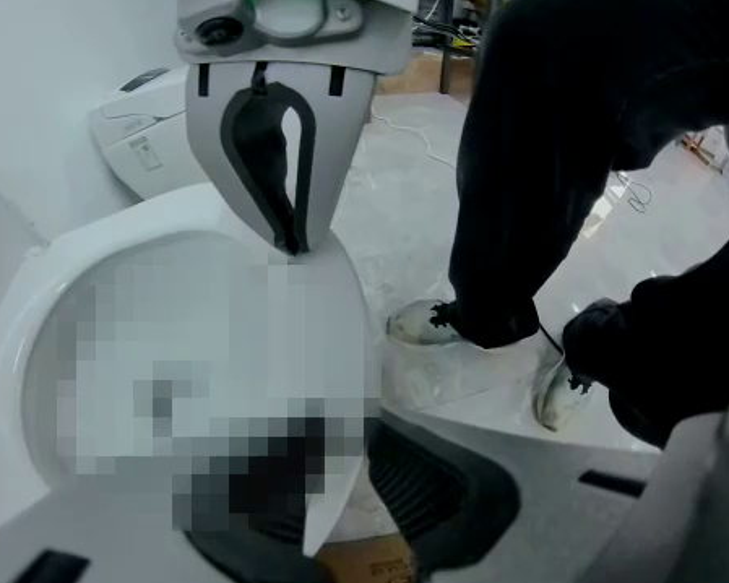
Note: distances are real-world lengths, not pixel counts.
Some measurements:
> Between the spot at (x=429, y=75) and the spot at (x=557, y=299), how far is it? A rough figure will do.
1644 mm.
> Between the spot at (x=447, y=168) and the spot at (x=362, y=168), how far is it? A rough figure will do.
330 mm.
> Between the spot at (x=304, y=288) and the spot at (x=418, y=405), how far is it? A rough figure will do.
412 mm.
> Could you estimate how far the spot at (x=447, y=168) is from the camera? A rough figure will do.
887 mm.
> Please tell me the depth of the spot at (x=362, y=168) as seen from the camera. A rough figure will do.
902 mm.
